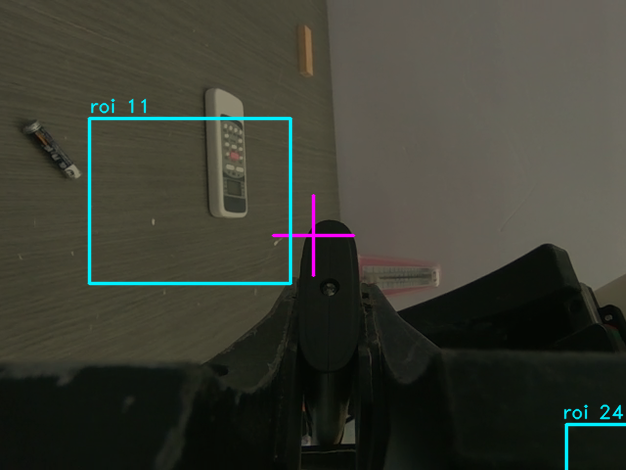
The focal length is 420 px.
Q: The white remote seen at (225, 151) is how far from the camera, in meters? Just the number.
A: 0.446
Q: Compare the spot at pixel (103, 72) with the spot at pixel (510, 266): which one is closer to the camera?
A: spot at pixel (510, 266)
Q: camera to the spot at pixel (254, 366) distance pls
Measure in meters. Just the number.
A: 0.075
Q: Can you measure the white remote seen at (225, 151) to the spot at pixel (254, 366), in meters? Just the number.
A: 0.395
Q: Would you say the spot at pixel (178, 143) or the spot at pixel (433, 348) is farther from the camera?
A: spot at pixel (178, 143)
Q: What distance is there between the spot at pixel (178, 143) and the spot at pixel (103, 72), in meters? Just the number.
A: 0.090
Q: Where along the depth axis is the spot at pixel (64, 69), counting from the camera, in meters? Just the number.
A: 0.298
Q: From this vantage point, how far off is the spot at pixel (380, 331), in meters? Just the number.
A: 0.094
